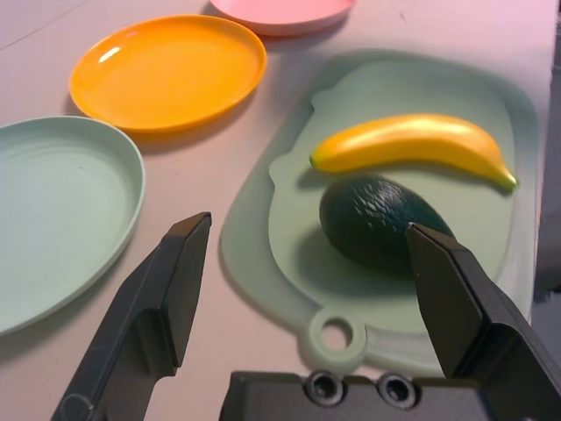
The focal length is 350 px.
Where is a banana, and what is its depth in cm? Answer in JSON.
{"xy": [409, 138], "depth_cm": 27.1}
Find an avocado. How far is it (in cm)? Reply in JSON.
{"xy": [366, 210], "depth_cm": 20.1}
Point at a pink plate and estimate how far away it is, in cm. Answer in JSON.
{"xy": [275, 17], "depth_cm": 43.4}
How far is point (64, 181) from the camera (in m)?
0.292
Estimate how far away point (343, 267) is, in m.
0.236
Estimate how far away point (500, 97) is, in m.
0.333
